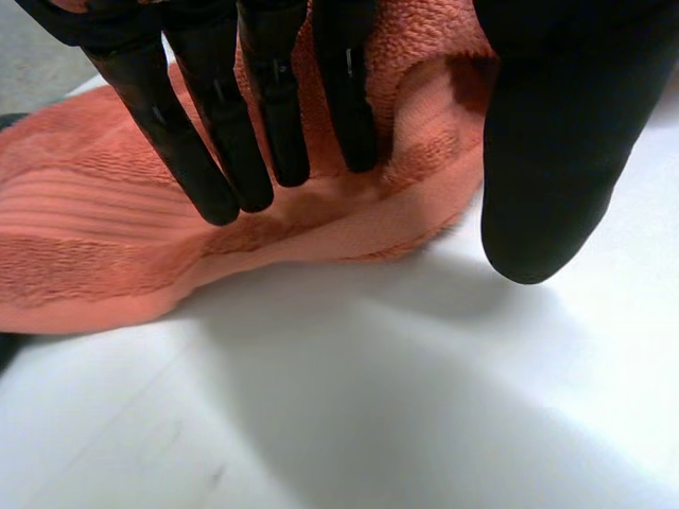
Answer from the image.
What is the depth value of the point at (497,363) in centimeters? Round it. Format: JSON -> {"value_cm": 13}
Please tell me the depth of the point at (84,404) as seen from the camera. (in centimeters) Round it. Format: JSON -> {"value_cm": 15}
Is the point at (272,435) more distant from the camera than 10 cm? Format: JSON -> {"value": true}
